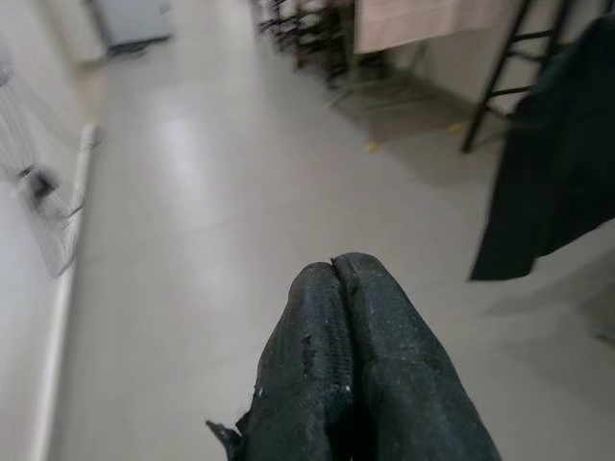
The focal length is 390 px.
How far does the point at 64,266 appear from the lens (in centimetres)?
107.5

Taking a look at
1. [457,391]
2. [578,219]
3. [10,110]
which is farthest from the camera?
[10,110]

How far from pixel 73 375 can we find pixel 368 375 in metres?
1.07

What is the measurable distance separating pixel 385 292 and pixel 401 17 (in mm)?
1324

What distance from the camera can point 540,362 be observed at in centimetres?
86.4

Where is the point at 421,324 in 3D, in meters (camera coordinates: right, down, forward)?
(0.019, 0.017, 0.069)

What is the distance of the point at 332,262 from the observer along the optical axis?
94mm

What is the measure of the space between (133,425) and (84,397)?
0.483ft

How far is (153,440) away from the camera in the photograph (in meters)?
0.80

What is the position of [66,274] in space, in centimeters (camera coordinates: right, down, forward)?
(-67.5, 12.5, 106.1)

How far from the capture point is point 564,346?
35.08 inches

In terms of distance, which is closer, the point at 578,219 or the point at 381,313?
the point at 381,313

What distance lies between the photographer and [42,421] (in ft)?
2.60

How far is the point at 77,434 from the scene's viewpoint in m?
0.82

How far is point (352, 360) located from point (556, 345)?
1.03 meters

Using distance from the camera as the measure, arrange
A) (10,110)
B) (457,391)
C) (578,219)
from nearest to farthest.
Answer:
(457,391) → (578,219) → (10,110)

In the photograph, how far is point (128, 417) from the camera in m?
0.84

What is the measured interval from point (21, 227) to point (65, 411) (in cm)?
43.1

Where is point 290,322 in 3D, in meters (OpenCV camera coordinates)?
(-0.004, 0.017, 0.071)

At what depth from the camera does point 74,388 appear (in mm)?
886

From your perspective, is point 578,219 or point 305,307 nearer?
point 305,307

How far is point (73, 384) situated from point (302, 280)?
103.8 cm

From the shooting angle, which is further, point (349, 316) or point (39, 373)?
point (39, 373)
